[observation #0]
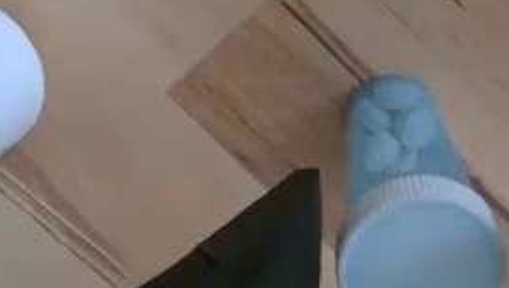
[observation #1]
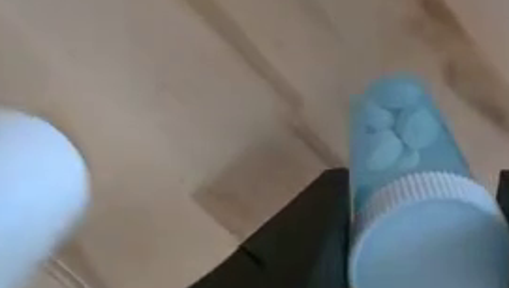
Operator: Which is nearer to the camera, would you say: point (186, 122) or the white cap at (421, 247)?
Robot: the white cap at (421, 247)
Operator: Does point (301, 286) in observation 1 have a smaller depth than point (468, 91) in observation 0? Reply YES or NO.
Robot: YES
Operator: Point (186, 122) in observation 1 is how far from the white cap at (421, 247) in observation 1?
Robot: approx. 92 millimetres
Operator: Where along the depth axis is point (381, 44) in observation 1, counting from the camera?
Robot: approx. 152 millimetres
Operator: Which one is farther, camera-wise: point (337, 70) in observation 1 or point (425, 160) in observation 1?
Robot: point (337, 70) in observation 1
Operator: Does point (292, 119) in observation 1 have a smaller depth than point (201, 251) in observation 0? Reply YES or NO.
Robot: NO
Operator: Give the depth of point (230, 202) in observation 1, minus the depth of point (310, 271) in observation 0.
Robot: 84 millimetres
